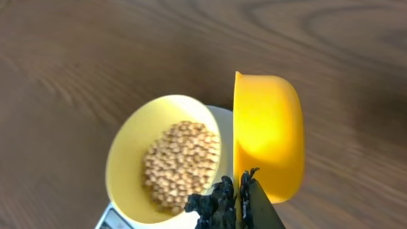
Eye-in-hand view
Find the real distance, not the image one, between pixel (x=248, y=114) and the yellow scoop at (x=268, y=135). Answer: Roughly 0.012 m.
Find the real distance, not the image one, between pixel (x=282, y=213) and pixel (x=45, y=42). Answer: Roughly 0.582 m.
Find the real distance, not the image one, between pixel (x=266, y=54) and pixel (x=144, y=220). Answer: Roughly 0.236 m.
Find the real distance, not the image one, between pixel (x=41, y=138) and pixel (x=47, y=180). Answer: Roughly 0.083 m.
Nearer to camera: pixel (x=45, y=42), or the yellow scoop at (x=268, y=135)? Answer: The yellow scoop at (x=268, y=135) is in front.
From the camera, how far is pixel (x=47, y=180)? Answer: Depth: 0.434 m.
